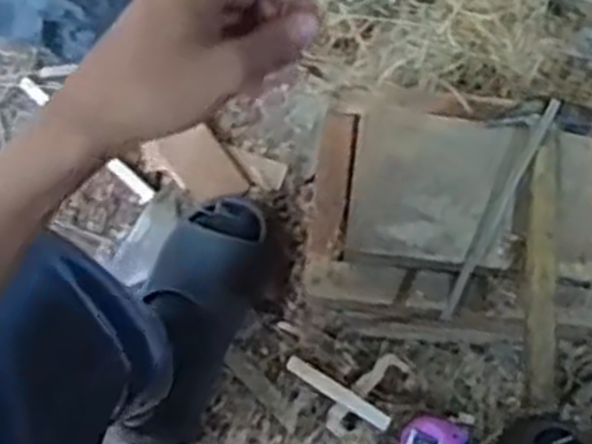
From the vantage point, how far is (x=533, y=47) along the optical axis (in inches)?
34.08

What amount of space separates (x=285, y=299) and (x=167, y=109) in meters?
0.557

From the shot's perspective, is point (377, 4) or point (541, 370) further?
point (377, 4)

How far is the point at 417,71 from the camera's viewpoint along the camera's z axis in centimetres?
90.5

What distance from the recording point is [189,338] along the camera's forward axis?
90.2cm

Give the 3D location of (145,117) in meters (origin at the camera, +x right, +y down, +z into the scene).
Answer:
(-0.063, -0.045, 0.391)

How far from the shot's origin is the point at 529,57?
34.30 inches

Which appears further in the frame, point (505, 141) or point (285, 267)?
point (285, 267)

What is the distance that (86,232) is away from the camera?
3.225 ft

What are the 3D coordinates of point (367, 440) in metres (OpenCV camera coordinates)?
(0.070, 0.208, 0.886)

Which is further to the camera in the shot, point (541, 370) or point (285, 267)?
point (285, 267)

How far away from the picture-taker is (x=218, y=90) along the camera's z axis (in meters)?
0.399

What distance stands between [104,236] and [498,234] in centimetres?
44.5

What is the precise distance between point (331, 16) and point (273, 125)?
130 mm

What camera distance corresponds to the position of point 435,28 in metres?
0.890

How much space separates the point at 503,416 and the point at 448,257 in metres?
0.239

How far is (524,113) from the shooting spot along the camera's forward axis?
0.737m

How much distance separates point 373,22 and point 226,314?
33.5 centimetres

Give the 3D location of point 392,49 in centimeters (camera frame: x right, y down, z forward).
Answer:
(9.8, -17.6, 91.6)

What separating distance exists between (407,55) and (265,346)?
1.069 ft

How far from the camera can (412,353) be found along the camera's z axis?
0.900 metres
